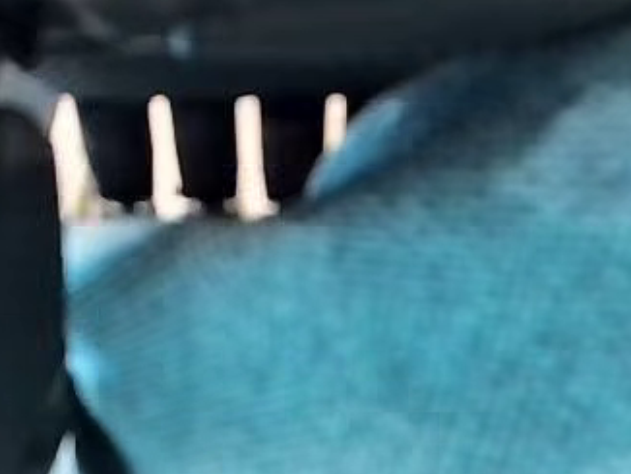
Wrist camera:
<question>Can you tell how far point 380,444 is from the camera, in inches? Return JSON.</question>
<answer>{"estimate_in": 2.9}</answer>
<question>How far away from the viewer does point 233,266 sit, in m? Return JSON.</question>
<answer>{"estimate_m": 0.074}</answer>
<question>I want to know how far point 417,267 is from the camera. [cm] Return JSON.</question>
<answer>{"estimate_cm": 7.0}</answer>
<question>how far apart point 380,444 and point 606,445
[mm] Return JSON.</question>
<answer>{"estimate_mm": 26}</answer>
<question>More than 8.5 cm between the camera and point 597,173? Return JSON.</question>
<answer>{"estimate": false}</answer>
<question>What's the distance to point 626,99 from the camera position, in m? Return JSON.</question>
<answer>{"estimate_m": 0.066}</answer>
